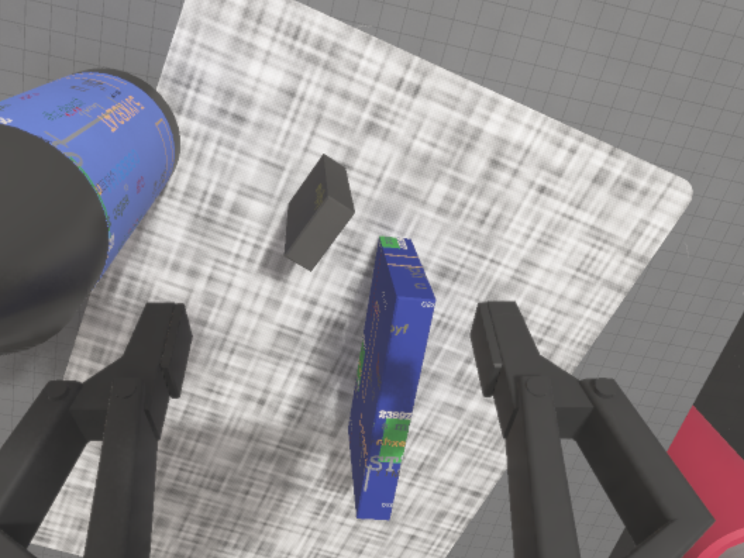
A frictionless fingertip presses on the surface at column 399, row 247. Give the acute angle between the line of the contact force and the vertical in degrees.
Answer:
90 deg
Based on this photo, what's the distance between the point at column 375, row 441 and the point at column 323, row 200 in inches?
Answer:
4.8 inches
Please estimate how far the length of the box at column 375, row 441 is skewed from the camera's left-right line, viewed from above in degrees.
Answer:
82 deg
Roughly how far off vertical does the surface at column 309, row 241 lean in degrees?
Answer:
90 deg
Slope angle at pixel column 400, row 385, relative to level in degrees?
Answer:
0 deg
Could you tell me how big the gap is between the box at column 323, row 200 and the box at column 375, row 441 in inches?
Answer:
1.4 inches
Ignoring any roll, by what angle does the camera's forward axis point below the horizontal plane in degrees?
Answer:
62 deg
